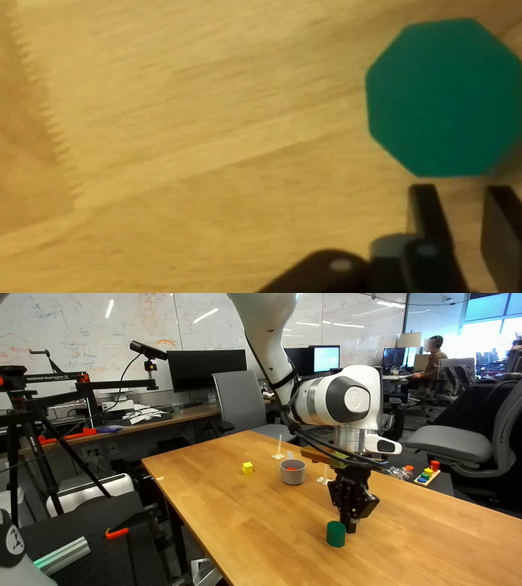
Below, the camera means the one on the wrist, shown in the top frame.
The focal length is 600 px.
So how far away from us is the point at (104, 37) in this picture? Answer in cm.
I'd say 21.0 cm.

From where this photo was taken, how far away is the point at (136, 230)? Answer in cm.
Roughly 21.6 cm.

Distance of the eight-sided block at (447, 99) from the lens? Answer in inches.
The camera is 5.4 in from the eight-sided block at (447, 99).

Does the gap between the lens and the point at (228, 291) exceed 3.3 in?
Yes.

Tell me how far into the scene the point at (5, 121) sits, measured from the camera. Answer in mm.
About 228 mm from the camera.

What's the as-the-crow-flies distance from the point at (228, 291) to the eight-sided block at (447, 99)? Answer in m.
They're about 0.107 m apart.

